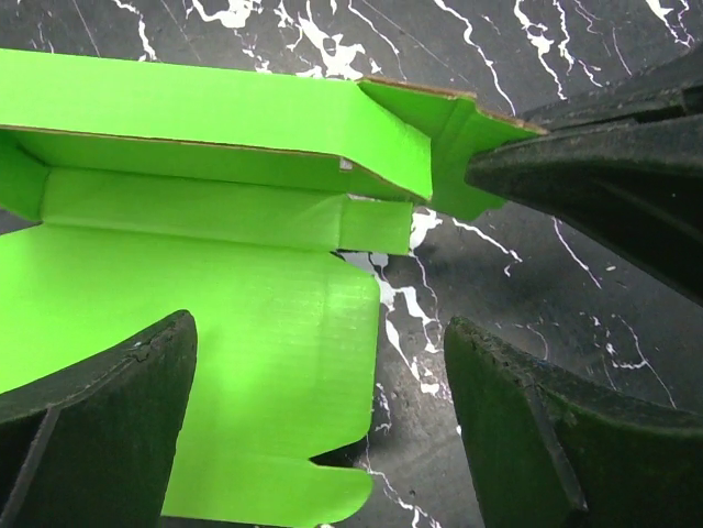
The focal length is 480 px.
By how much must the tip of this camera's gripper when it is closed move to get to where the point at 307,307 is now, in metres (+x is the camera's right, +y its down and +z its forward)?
(-0.008, -0.002, 0.043)

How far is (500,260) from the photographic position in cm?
21.5

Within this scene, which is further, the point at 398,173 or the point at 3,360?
the point at 3,360

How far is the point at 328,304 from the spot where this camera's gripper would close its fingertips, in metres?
0.045

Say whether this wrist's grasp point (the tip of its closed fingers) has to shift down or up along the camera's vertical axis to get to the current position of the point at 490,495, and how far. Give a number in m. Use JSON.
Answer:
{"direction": "down", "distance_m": 0.034}

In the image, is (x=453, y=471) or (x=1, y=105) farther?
(x=453, y=471)

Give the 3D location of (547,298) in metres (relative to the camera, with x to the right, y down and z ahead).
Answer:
(0.087, 0.015, 0.216)

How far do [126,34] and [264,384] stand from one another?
16.4cm

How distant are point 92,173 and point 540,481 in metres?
0.182

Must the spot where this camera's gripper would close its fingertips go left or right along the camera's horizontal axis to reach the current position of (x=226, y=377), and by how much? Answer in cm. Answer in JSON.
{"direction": "left", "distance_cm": 3.9}

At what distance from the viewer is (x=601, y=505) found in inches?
2.65

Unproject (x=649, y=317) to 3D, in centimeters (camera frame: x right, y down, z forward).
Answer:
(13.6, 2.4, 22.2)

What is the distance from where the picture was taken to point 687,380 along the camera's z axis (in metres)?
0.221

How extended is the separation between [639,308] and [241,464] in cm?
18.8

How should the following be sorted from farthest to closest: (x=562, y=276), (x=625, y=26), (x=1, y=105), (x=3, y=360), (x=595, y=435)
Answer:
(x=625, y=26) > (x=562, y=276) > (x=3, y=360) > (x=1, y=105) > (x=595, y=435)

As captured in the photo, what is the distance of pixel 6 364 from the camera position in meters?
0.176

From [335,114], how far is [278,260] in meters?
0.090

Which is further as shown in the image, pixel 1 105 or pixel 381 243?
pixel 381 243

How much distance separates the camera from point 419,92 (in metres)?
0.115

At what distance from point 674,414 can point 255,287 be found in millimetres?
145

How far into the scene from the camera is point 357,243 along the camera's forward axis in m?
0.190

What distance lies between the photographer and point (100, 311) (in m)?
0.182

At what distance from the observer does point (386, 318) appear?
0.673 feet

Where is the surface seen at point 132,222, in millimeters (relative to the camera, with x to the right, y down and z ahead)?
(-86, -16, 183)

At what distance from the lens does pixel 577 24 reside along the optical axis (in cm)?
23.6

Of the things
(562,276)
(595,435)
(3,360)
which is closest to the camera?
(595,435)

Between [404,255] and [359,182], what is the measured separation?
0.047 m
